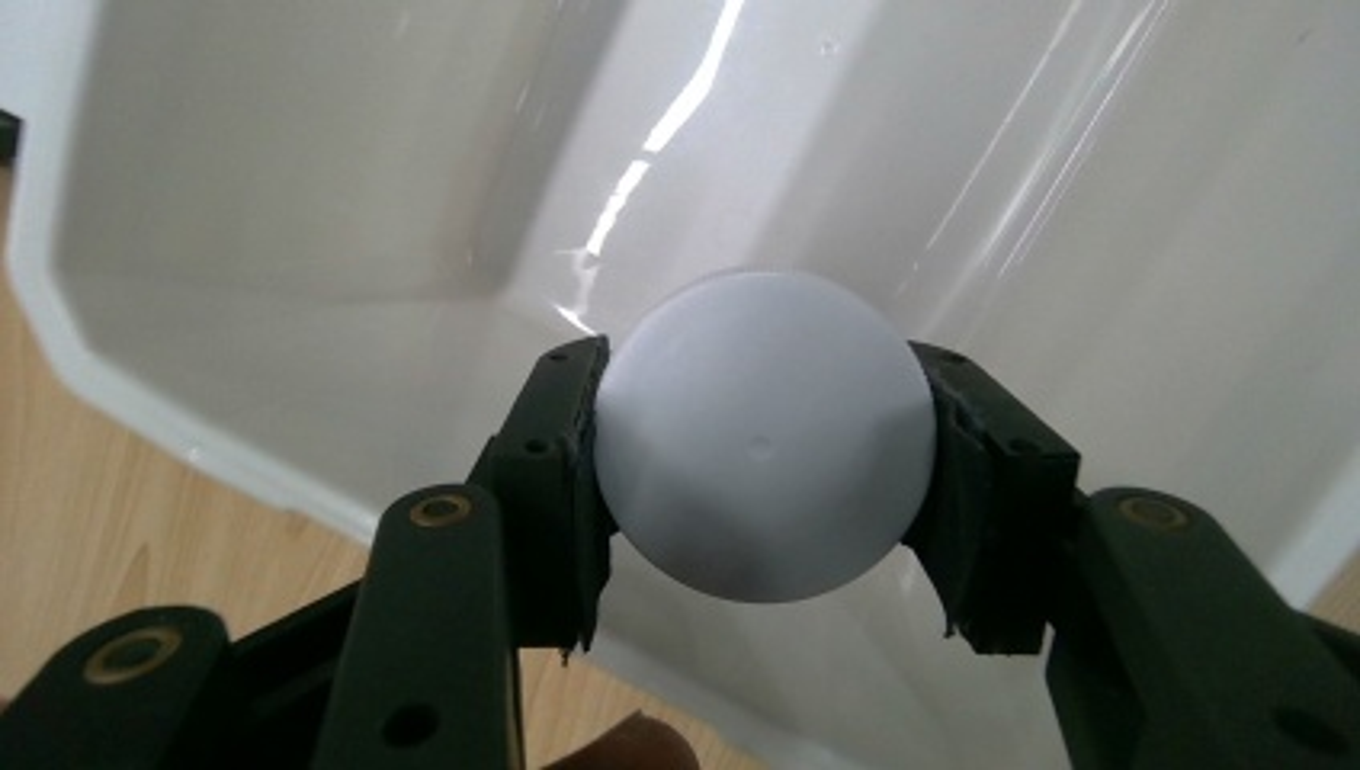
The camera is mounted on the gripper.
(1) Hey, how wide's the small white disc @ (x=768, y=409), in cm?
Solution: 4.3
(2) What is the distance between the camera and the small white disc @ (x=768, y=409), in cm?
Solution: 8.8
